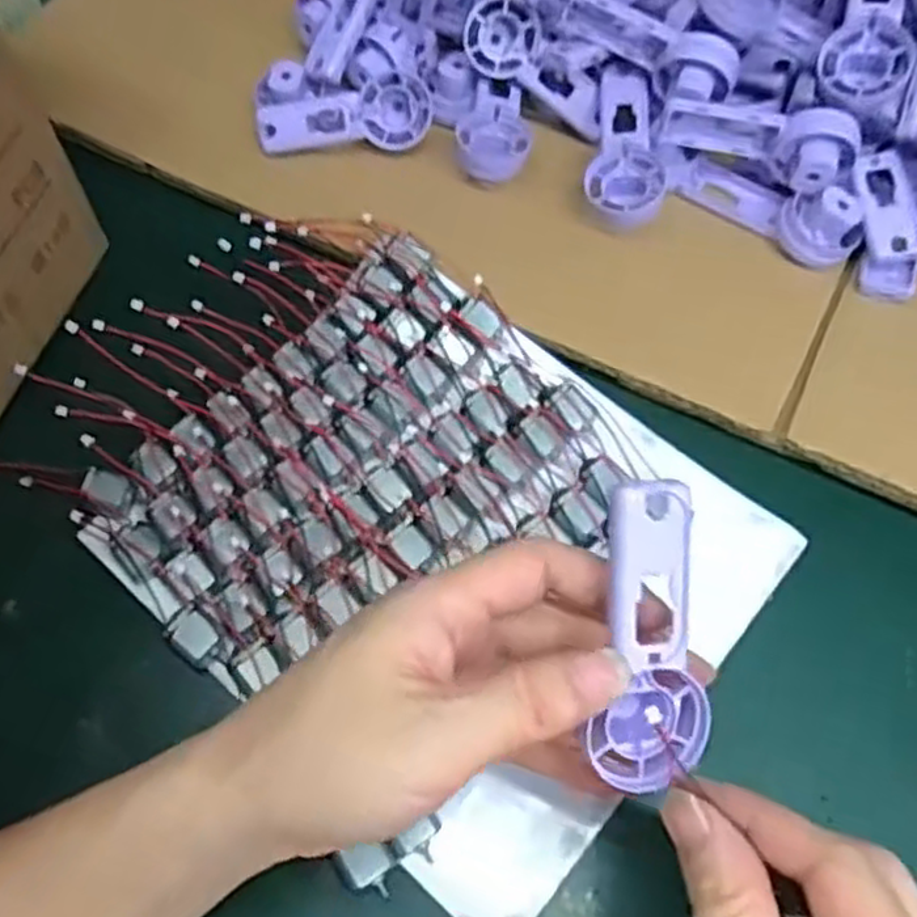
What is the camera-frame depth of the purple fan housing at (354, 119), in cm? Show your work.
Opposite edges: (259, 146), (432, 106)
Real size parallel to the image plane ≈ 9.6 cm
Apparent size = √((432 − 259)² + (146 − 106)²) = 178 px
Focal length ≈ 880 px
Depth = focal length × real size ÷ apparent size = 880 × 9.6 ÷ 178 = 47.5 cm
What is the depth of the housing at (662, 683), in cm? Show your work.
Opposite edges: (672, 479), (640, 797)
Real size parallel to the image plane ≈ 9.5 cm
Apparent size = √((672 − 640)² + (797 − 479)²) = 320 px
Depth = focal length × real size ÷ apparent size = 880 × 9.5 ÷ 320 = 26.1 cm
